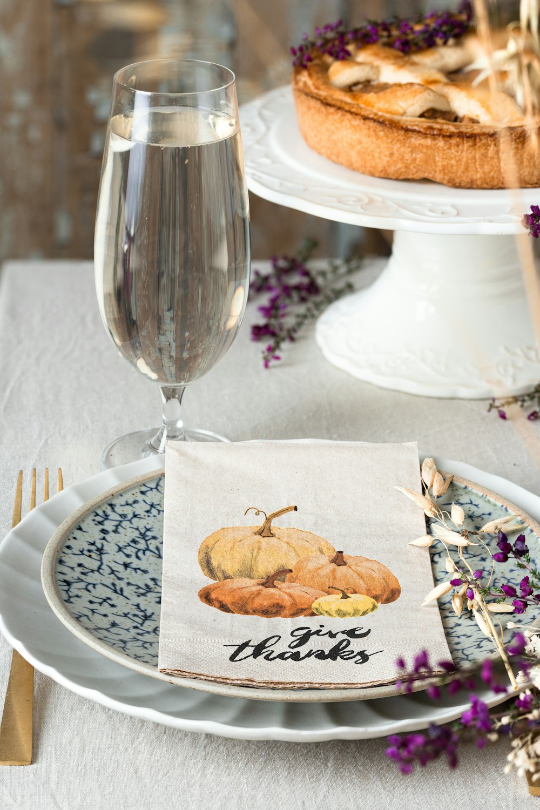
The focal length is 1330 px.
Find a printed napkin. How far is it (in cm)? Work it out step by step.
Pixel: (295, 564)
Endpoints: (163, 547), (431, 583)
Apparent size = √((431 - 163)² + (583 - 547)²) = 270 px
True size ≈ 11.9 cm
Distance = focal length · true size / apparent size = 1330 · 11.9 / 270 = 58.6 cm
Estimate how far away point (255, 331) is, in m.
0.90
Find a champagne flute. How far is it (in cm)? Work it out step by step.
Pixel: (171, 234)
Endpoints: (162, 451), (178, 59)
Apparent size = √((178 - 162)² + (451 - 59)²) = 392 px
True size ≈ 18.9 cm
Distance = focal length · true size / apparent size = 1330 · 18.9 / 392 = 64.1 cm
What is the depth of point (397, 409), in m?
0.81
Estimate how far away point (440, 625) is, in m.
0.56
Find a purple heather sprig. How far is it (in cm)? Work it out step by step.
Pixel: (296, 296)
Endpoints: (256, 340), (348, 259)
Apparent size = √((348 - 256)² + (340 - 259)²) = 123 px
True size ≈ 8.9 cm
Distance = focal length · true size / apparent size = 1330 · 8.9 / 123 = 96.2 cm
